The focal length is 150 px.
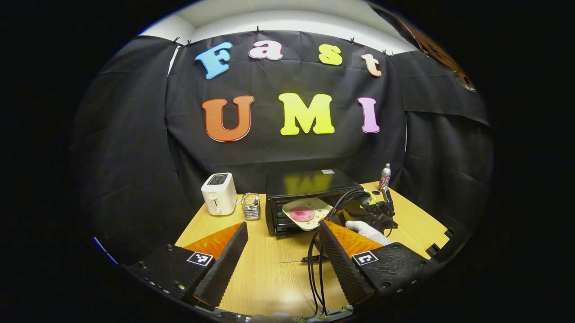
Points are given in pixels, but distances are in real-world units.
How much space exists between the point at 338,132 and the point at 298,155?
310mm

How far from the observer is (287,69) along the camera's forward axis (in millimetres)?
701

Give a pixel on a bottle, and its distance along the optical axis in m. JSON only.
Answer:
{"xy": [384, 176], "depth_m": 0.655}

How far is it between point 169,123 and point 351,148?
1.194 meters

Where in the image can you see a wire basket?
[251, 207]

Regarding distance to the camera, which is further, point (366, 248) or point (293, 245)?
point (293, 245)

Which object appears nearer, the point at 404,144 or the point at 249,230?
the point at 249,230

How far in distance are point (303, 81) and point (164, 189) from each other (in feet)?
3.661

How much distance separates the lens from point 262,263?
0.333 metres

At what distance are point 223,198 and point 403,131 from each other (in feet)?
4.685

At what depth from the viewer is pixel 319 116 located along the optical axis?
2.674 ft

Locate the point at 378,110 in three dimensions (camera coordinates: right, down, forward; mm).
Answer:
(694, -463, 828)

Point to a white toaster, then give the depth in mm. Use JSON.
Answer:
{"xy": [218, 194], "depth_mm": 522}

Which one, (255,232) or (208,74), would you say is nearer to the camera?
(255,232)

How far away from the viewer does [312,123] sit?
2.703 ft

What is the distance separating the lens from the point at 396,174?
0.963m

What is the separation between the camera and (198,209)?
0.824m

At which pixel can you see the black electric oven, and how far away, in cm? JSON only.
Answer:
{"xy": [310, 183], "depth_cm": 48.3}

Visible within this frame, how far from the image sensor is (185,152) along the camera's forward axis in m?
0.720

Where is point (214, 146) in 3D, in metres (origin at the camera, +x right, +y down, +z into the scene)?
(-0.409, -0.123, 0.748)

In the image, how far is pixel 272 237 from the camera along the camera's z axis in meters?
0.448
